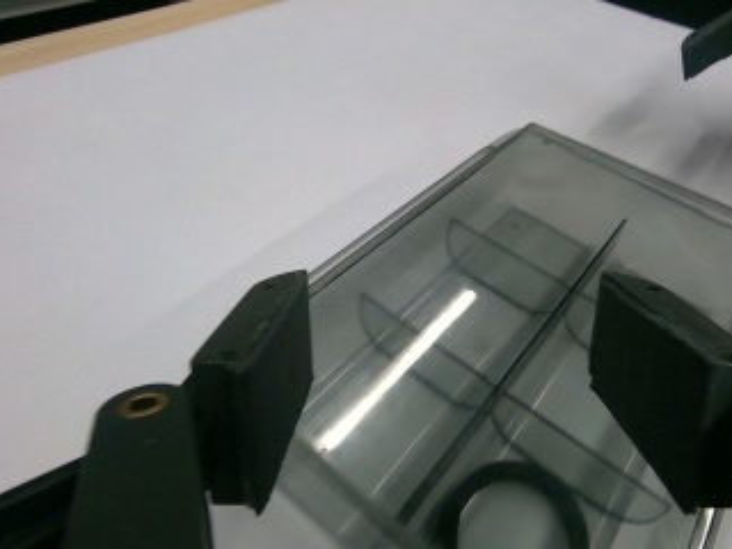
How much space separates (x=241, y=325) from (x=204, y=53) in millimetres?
351

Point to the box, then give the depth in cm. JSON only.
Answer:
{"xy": [543, 264], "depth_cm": 23.7}

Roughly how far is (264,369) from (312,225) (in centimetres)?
17.8

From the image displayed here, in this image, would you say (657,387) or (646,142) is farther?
(646,142)

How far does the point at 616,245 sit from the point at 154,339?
0.694 feet

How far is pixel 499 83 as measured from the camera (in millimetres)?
367

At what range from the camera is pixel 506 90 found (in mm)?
360

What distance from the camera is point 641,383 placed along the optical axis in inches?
3.15

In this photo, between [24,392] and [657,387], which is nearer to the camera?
[657,387]

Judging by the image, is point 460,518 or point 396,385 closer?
point 460,518

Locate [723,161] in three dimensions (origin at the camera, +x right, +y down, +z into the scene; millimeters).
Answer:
(239, -76, 310)

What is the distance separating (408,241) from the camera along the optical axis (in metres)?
0.197

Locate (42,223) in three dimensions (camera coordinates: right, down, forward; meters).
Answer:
(-0.151, -0.024, 0.245)

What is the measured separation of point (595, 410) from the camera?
18.5cm

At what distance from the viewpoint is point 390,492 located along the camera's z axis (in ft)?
0.535

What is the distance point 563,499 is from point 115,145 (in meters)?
0.284

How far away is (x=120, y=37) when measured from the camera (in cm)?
42.9

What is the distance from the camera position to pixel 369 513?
0.521ft
